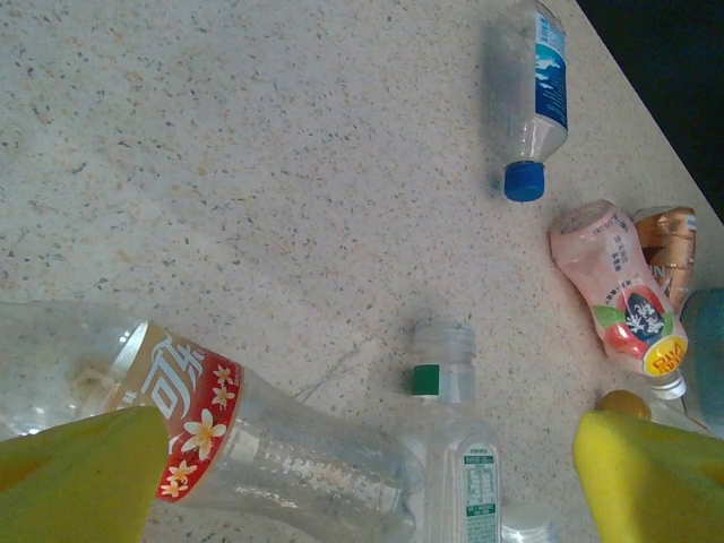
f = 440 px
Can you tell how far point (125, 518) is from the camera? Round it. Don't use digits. eight centimetres
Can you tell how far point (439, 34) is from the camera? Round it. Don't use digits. thirty-six centimetres
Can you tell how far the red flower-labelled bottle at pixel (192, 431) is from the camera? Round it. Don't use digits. sixteen centimetres
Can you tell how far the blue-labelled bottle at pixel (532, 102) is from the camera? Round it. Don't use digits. thirty-three centimetres
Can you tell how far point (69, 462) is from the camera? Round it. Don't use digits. seven centimetres
